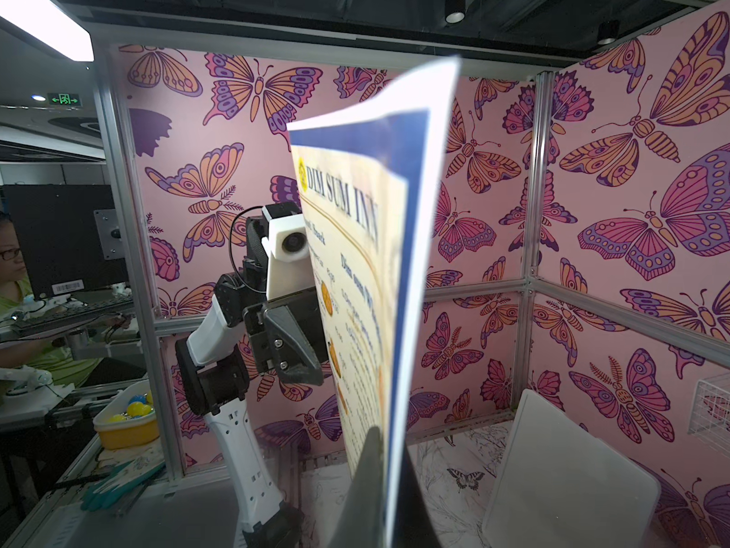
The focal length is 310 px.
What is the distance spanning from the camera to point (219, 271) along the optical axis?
2.506 feet

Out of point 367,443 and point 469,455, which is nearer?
point 367,443

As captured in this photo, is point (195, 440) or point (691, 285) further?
point (195, 440)

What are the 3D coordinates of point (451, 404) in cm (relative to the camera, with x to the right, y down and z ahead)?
(28.3, 39.5, 99.3)

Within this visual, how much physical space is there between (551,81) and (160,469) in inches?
55.40

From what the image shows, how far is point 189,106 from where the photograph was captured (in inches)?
26.87

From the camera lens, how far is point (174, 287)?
0.75 meters

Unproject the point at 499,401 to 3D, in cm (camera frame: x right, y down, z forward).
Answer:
(46.2, 40.4, 103.4)

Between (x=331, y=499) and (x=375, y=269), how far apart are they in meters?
0.82

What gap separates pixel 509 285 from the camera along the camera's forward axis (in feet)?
3.02

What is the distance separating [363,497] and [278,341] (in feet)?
0.71

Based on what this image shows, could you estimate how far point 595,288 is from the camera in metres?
0.74

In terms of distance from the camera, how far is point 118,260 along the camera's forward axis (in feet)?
2.66

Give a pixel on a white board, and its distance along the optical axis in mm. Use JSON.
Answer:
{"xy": [569, 473], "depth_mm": 492}

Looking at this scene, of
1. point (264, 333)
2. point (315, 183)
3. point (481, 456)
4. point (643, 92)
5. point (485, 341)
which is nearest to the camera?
point (315, 183)

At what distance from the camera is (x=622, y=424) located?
0.70 m

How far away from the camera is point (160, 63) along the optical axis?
0.66 m

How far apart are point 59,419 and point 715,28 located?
6.214ft
